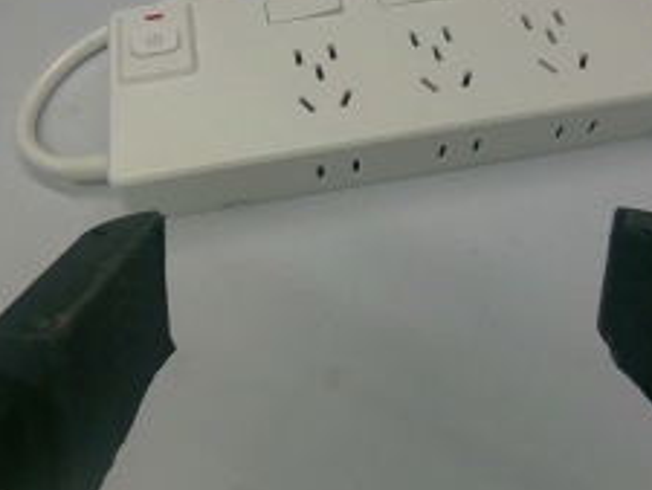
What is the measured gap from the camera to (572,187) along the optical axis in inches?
8.99

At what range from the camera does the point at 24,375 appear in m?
0.068

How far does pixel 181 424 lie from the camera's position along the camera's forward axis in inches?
7.58

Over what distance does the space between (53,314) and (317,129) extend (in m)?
0.154

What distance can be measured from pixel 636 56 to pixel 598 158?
0.039 m

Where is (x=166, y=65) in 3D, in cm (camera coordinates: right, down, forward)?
(-5.8, -6.6, 22.7)

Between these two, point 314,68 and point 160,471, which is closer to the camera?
point 160,471

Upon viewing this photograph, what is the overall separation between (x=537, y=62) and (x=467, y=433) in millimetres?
132

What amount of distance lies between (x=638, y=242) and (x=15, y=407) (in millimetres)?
82

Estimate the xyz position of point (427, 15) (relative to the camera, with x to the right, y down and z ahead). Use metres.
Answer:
(0.039, -0.088, 0.238)

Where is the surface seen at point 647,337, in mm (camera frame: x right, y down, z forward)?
(45, 13, 89)

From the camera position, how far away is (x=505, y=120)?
215 mm

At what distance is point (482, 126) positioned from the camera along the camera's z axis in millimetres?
215

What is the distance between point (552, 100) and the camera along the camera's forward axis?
0.711ft

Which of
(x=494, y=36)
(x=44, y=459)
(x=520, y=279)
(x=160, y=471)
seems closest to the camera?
(x=44, y=459)

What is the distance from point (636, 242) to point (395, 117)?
134 mm

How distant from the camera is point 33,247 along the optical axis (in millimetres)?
224

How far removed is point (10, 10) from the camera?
0.286 meters

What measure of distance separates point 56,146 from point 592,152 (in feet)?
0.676

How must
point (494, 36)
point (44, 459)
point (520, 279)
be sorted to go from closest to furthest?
point (44, 459) < point (520, 279) < point (494, 36)

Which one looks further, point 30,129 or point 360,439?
point 30,129

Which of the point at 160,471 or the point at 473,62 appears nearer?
the point at 160,471

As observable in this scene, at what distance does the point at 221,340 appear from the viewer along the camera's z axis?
0.205m
